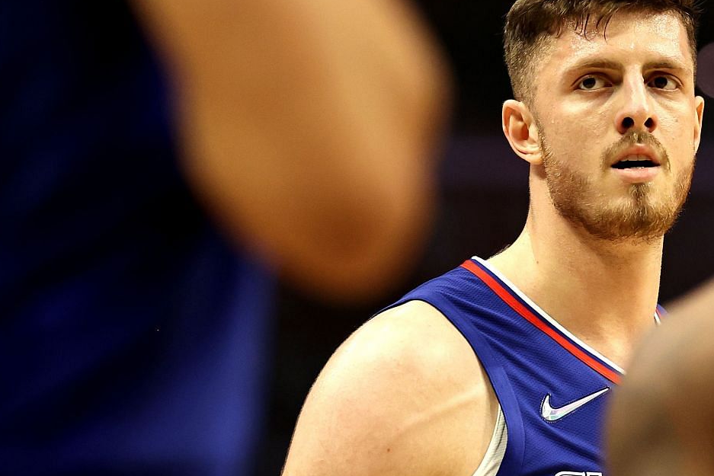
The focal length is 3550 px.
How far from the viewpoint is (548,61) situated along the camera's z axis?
7842 millimetres

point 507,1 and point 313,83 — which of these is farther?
point 507,1

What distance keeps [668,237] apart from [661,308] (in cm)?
1896

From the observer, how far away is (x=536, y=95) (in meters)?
7.89

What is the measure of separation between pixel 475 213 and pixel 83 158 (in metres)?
23.7

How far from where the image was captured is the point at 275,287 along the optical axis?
2756 centimetres

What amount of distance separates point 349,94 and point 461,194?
23.8 metres

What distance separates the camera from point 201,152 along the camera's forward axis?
3.14 m

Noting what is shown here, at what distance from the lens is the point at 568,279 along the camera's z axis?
7608 mm

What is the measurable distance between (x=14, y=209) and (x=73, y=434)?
20 cm

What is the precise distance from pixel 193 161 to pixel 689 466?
111 cm

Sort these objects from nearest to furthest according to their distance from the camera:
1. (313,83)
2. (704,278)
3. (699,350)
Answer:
(313,83), (699,350), (704,278)

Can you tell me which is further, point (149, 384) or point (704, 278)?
point (704, 278)

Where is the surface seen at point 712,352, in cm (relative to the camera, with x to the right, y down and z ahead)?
(41, 13, 413)

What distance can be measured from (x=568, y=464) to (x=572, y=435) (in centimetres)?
14

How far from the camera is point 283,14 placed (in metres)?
2.98

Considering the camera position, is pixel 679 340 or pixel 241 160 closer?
pixel 241 160

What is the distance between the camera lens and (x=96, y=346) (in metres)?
3.14

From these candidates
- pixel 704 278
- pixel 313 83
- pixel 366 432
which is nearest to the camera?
pixel 313 83

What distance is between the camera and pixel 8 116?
3.13 m

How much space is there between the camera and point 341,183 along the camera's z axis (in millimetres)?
3083

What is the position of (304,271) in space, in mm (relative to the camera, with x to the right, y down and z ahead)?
(-47, 30, 3186)

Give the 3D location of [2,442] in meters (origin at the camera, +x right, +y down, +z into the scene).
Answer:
(-0.31, 0.18, 3.07)
